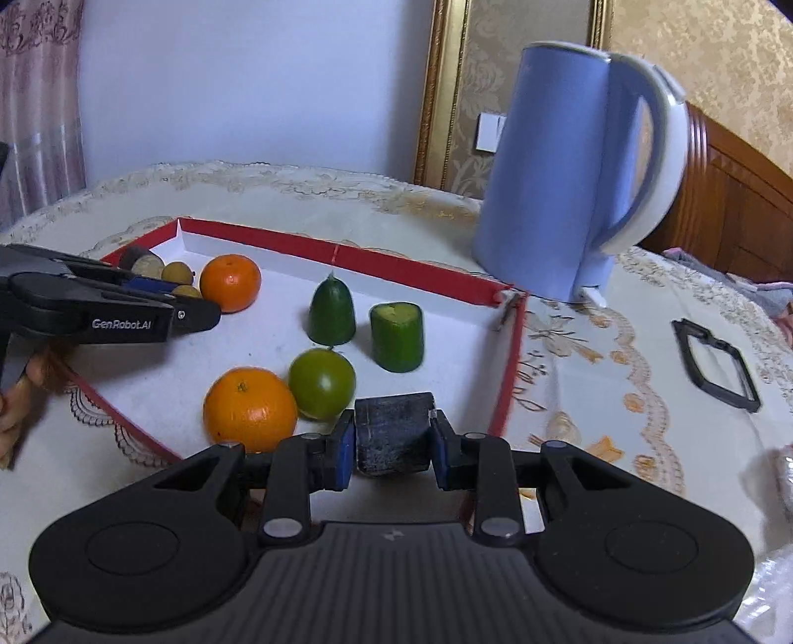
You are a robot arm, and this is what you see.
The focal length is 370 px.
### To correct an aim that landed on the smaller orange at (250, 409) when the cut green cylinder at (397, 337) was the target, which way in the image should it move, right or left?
Right.

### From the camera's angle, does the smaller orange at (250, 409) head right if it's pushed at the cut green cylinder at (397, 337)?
Yes.

